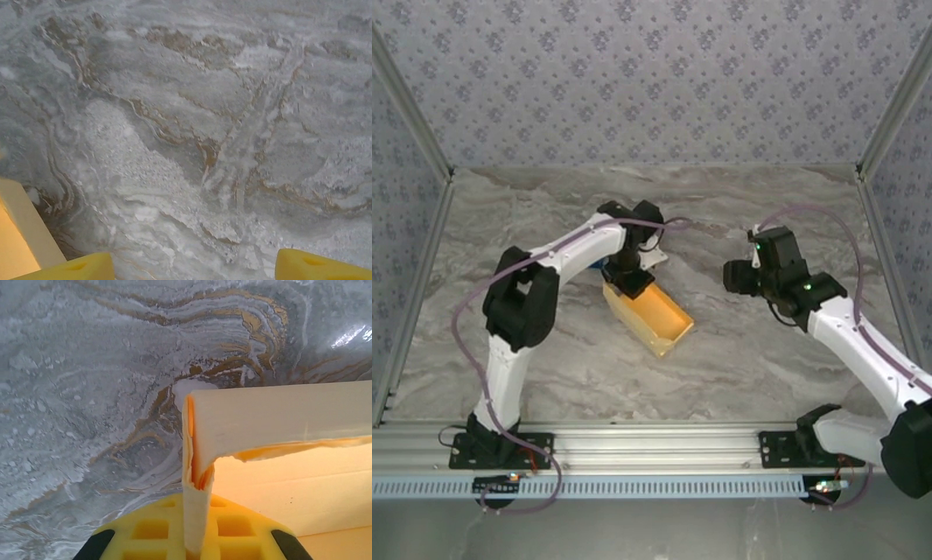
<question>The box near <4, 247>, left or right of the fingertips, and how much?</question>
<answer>18.7 centimeters to the left</answer>
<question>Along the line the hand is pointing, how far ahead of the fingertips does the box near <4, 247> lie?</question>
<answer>around 13.1 centimeters</answer>
